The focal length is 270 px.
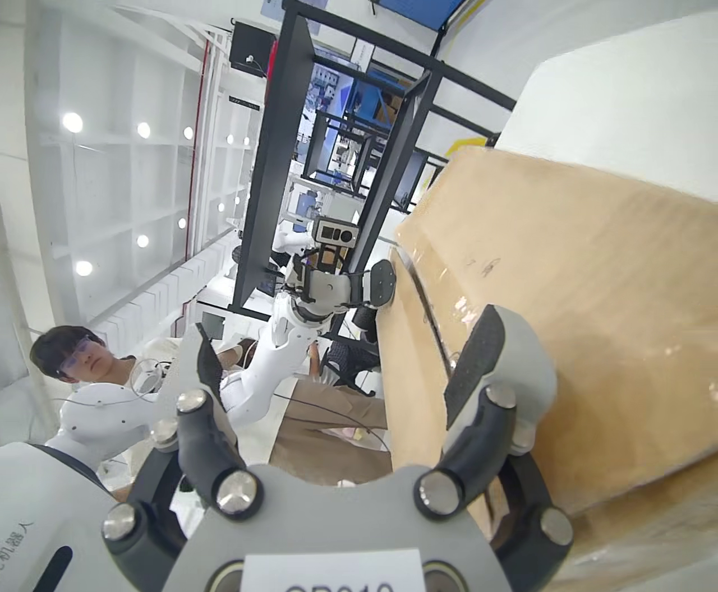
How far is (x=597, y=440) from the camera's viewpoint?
86 millimetres

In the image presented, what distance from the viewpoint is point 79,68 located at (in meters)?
2.474

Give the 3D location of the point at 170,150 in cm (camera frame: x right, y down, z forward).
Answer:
(-281.8, -225.5, 408.5)

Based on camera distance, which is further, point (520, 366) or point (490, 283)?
point (490, 283)

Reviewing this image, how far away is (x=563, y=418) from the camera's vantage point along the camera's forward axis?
0.100 metres

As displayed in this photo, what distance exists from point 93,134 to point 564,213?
459.8cm

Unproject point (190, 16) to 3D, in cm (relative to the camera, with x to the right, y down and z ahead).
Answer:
(-160.9, -281.6, 244.7)

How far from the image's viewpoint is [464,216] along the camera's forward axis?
0.225 metres

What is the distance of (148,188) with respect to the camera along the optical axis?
3.945 meters

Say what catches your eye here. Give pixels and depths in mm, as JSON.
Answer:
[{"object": "white tag", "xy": [336, 572], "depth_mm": 46}]

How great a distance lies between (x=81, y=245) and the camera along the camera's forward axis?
10.488 feet

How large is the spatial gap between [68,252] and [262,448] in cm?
391.7

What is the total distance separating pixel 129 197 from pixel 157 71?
1.768m

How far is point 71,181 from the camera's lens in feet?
9.385

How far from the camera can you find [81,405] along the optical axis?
431 mm

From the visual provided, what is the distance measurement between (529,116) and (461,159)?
1.020ft

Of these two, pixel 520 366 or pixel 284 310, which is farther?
pixel 284 310

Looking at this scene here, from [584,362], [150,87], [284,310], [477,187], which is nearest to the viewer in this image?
[584,362]
